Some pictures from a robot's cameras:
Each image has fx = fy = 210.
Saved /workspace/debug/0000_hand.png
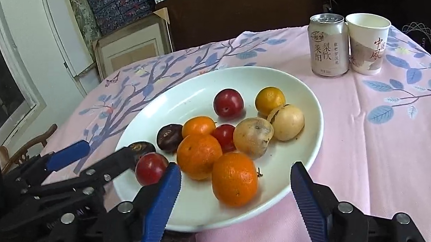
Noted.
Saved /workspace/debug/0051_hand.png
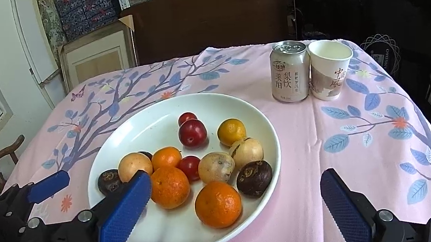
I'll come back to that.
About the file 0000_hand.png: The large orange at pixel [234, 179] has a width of 3.8 centimeters.
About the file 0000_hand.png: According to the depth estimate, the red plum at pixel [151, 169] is 19.8 centimeters from the camera.
